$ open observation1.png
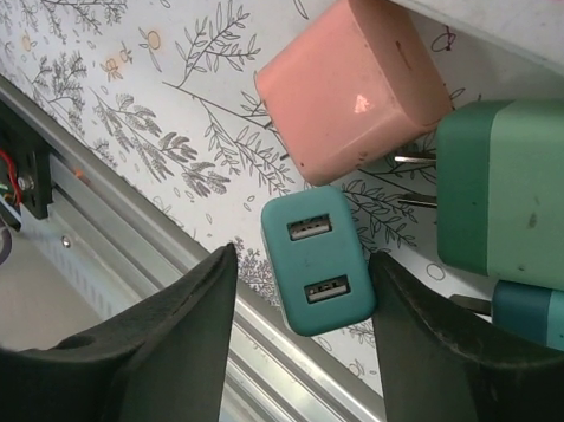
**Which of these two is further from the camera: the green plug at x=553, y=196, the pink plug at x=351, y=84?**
The pink plug.

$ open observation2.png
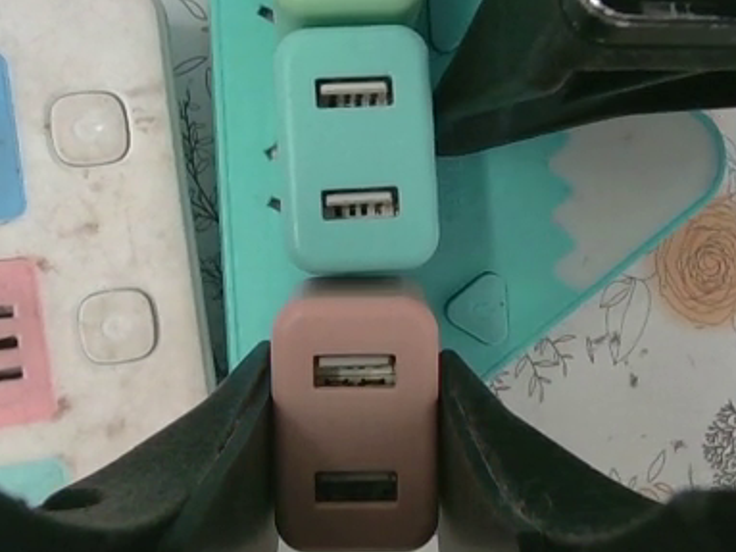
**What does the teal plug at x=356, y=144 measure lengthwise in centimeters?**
3.8 centimeters.

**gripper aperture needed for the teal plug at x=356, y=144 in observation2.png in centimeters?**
2.4 centimeters.

